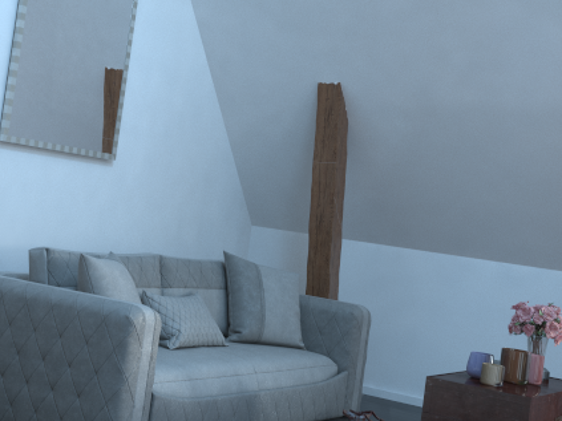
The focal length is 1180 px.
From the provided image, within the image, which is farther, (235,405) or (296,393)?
(296,393)

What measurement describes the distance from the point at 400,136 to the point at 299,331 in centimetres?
134

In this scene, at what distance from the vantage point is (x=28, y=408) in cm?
487

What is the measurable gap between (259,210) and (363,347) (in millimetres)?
1588

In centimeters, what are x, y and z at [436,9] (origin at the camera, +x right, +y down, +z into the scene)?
(83, -108, 640)

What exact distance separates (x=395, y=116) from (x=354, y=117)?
0.27 metres

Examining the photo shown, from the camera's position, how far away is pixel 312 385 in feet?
20.5

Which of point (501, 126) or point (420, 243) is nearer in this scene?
point (501, 126)

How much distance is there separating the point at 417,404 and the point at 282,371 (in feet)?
5.64

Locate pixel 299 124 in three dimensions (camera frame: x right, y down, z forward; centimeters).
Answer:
(11, -54, 734)

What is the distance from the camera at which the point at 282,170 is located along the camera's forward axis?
766cm

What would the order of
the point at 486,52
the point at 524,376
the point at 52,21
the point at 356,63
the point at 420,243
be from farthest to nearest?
the point at 420,243, the point at 356,63, the point at 486,52, the point at 52,21, the point at 524,376

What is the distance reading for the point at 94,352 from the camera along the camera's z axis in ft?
15.5

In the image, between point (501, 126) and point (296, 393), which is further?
point (501, 126)

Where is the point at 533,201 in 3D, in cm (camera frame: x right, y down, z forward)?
(143, -6, 691)

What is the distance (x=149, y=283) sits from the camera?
231 inches

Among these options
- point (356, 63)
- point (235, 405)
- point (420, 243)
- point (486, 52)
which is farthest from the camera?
point (420, 243)

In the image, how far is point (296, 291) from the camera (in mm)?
6691

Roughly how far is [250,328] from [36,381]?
5.70 ft

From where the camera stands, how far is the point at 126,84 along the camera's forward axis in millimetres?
6631

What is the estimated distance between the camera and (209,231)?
7.63 metres

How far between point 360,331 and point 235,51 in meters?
1.87

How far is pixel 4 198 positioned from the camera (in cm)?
583
